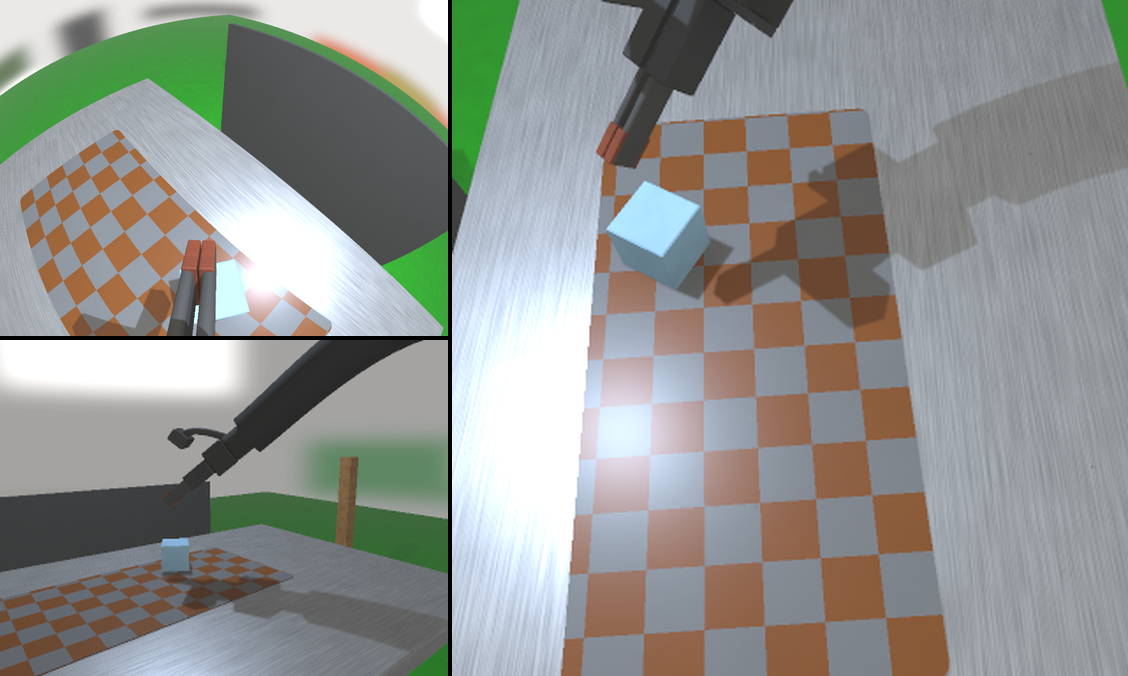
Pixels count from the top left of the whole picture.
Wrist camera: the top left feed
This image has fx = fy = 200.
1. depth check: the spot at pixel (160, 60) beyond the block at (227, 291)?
yes
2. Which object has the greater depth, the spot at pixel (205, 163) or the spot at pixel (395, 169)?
spot at pixel (395, 169)
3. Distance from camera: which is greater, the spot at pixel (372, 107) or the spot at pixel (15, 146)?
spot at pixel (15, 146)
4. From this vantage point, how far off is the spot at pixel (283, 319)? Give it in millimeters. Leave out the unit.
186
